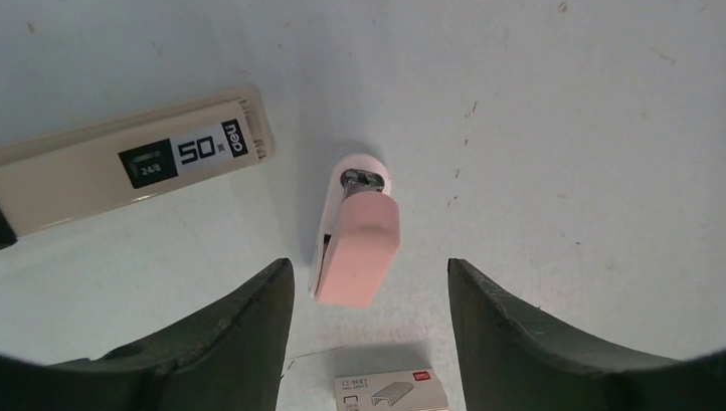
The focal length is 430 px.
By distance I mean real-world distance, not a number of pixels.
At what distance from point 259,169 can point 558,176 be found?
0.142 metres

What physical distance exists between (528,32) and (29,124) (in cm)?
21.1

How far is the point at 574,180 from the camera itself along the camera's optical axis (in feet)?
0.693

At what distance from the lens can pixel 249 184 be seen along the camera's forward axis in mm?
193

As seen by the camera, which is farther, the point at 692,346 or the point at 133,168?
the point at 692,346

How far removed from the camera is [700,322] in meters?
0.248

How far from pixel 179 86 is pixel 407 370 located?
178mm

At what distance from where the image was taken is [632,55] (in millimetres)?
196

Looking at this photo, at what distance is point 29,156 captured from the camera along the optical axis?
13.6 cm

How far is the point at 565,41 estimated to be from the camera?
0.626ft

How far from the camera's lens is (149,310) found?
20.5cm

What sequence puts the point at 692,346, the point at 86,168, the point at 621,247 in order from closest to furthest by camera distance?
the point at 86,168 → the point at 621,247 → the point at 692,346

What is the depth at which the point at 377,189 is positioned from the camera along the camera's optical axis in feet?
0.617

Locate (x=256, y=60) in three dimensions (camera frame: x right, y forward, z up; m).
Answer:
(-0.043, 0.179, 0.059)

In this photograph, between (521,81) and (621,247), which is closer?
(521,81)

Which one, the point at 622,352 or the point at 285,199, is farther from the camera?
the point at 285,199

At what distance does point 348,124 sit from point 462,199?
65 millimetres

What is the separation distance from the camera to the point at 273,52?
0.586 ft

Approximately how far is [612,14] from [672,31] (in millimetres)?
32

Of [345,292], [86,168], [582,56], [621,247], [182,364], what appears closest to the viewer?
[182,364]

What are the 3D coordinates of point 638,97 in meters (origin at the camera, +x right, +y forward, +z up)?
(0.131, 0.203, 0.051)

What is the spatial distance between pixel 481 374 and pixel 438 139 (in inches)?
4.68

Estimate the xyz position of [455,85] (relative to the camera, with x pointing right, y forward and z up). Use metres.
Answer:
(0.041, 0.191, 0.053)
